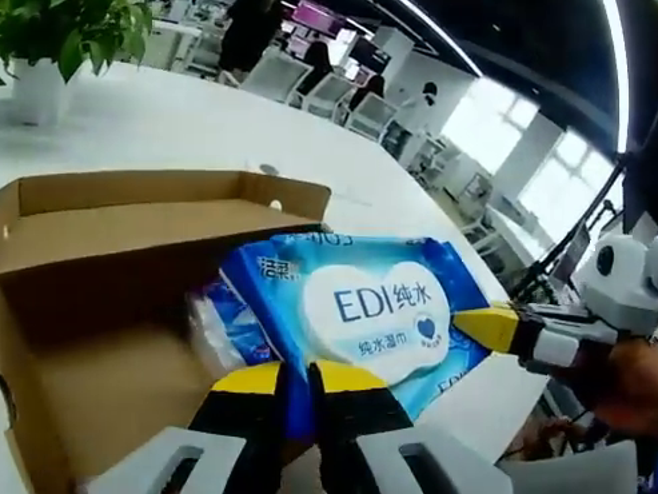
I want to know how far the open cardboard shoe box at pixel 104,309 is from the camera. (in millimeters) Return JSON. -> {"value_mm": 160}
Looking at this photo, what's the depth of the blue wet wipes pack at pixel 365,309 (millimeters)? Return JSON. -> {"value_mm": 141}
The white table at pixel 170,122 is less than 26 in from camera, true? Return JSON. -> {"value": true}
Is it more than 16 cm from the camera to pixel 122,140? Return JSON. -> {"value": true}
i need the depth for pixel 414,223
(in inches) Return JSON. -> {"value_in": 27.2}
